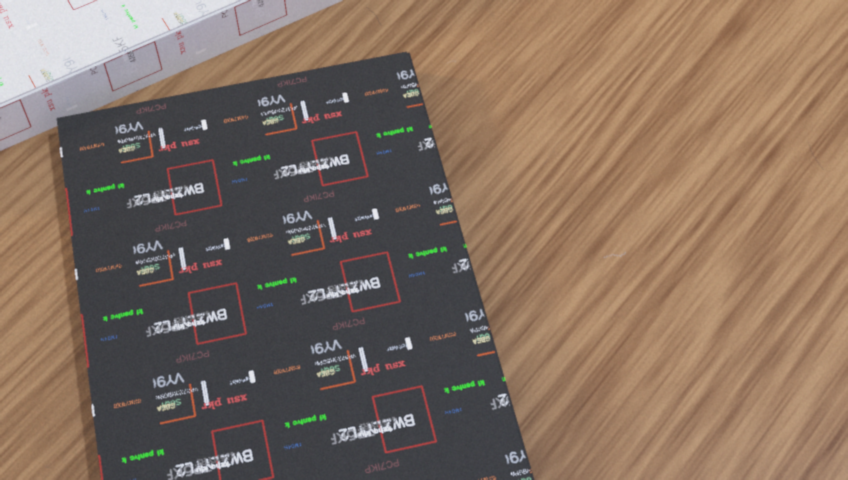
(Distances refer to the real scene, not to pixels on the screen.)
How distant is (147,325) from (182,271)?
0.024 m

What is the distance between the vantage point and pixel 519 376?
0.508m

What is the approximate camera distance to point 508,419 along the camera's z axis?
485mm

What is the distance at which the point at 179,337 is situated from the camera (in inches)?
19.82

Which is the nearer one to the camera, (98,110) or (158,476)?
(158,476)

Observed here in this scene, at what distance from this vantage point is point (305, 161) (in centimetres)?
54.2

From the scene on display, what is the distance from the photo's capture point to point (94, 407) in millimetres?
490

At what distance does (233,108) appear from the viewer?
0.555 meters

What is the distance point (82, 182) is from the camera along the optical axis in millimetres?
538

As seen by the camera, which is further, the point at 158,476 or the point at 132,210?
the point at 132,210

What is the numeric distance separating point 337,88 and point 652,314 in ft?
0.484

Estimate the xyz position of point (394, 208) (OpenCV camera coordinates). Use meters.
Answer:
(-0.011, -0.011, 0.530)

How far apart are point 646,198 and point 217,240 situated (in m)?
0.159

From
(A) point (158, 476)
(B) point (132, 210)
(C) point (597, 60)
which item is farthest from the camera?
(C) point (597, 60)

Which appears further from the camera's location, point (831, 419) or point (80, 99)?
point (80, 99)

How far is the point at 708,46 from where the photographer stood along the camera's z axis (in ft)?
1.918

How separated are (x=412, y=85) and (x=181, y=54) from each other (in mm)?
93

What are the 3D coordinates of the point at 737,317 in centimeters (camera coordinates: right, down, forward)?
(11.1, 2.7, 51.9)

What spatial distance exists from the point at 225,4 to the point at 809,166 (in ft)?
0.761

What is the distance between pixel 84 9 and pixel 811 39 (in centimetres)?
28.7

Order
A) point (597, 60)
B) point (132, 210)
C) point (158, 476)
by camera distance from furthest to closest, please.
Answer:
point (597, 60), point (132, 210), point (158, 476)

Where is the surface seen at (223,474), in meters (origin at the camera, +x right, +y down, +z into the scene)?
(-0.065, 0.076, 0.476)

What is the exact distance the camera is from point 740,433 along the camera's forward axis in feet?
1.626
